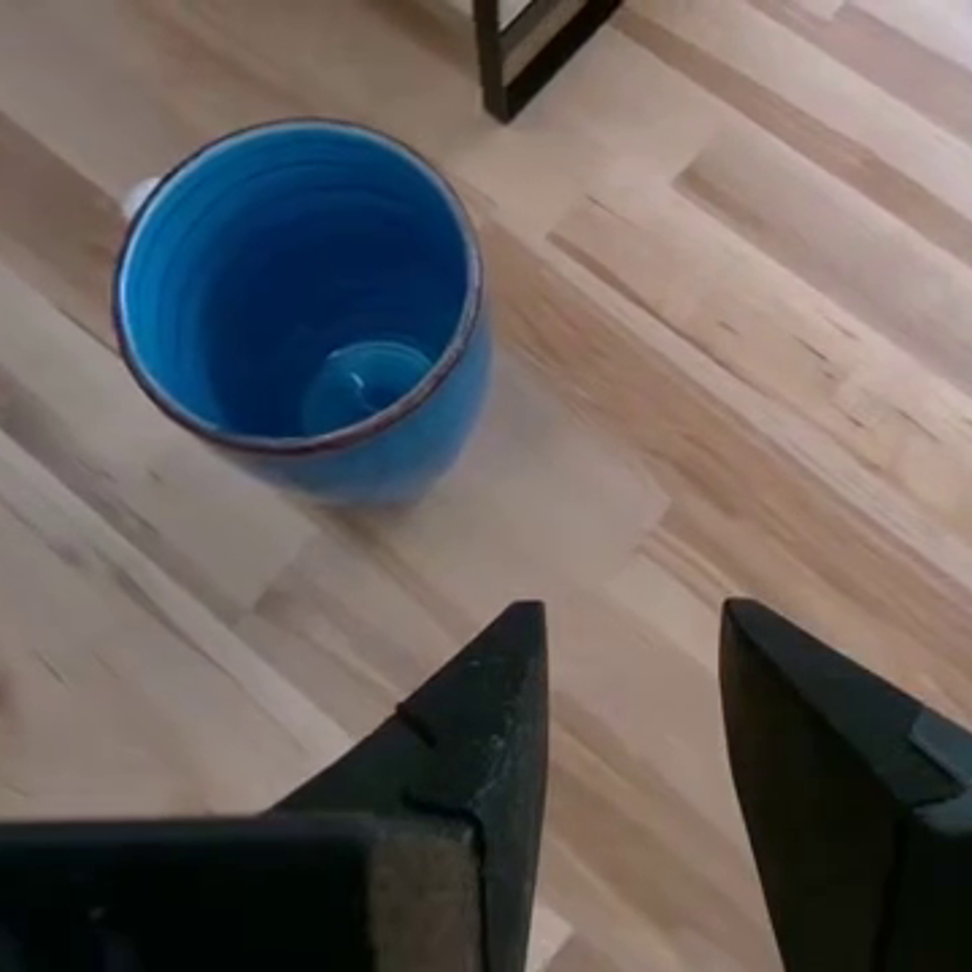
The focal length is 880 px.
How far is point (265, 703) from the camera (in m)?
0.282
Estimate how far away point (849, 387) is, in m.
0.312
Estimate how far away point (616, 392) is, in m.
0.310
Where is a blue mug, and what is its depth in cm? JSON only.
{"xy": [303, 284], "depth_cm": 26.6}
